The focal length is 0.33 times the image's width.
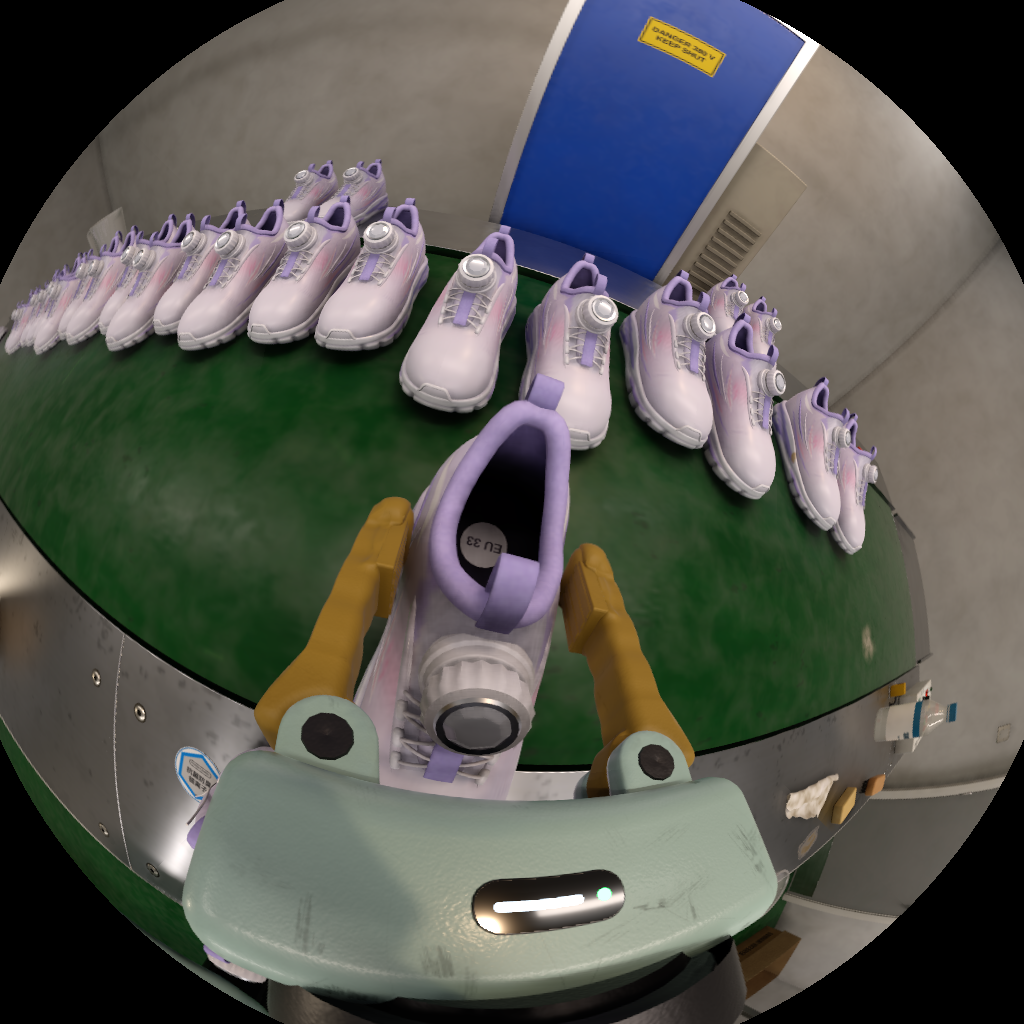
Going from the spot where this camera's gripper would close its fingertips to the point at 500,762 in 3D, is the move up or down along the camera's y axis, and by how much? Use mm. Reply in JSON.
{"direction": "down", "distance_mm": 83}

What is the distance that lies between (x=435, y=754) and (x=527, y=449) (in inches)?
5.05

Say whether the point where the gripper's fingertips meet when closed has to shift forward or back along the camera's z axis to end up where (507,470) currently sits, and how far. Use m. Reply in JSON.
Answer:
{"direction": "forward", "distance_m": 0.038}

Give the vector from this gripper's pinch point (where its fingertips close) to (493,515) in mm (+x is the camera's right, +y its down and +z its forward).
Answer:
(-1, -15, 43)

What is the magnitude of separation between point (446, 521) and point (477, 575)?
59 millimetres

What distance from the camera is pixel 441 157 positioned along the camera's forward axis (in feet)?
3.03

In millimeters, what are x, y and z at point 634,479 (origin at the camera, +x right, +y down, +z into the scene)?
(115, -30, 301)

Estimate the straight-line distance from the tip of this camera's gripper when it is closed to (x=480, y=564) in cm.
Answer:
3.1

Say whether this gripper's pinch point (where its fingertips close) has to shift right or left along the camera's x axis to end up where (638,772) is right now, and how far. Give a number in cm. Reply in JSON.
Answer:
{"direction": "right", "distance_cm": 3.4}

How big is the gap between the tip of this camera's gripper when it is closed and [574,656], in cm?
13.3

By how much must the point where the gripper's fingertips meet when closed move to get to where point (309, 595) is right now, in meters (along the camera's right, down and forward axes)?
(-0.124, 0.038, 0.056)

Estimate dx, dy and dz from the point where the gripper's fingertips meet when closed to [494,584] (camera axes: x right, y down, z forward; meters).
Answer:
(0.005, -0.001, -0.060)

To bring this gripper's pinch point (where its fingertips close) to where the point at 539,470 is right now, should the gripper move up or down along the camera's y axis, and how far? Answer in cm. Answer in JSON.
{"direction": "up", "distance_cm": 3.7}

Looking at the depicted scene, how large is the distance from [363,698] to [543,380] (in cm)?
15.1

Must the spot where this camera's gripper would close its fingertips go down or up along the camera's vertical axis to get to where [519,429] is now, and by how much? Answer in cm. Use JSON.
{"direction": "up", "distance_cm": 5.0}

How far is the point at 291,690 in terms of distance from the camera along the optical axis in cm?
4.8

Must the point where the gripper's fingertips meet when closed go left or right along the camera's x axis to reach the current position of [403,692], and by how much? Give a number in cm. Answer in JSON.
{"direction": "left", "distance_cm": 2.7}

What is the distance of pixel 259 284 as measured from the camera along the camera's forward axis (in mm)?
245

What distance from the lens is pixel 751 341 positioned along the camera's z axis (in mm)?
331

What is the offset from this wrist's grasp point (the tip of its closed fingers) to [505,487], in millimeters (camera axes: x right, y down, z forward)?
(5, -31, 51)
